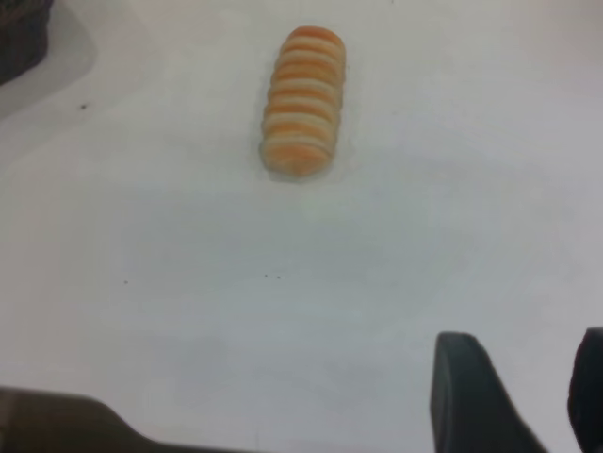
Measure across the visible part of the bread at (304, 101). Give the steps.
Physical size ≈ 6.1 cm
Edge pixels: (269, 95), (340, 107)
Size in the image = sqrt((340 - 269)^2 + (107 - 95)^2) = 72 px
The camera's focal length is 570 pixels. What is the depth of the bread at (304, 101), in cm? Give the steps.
Distance = focal length * physical size / size in the image = 570 * 6.1 / 72 = 48.3 cm
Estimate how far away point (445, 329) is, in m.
0.430
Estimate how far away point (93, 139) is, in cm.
48.6
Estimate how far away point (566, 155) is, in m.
0.504
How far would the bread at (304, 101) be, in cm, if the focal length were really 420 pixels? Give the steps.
Distance = focal length * physical size / size in the image = 420 * 6.1 / 72 = 35.6 cm
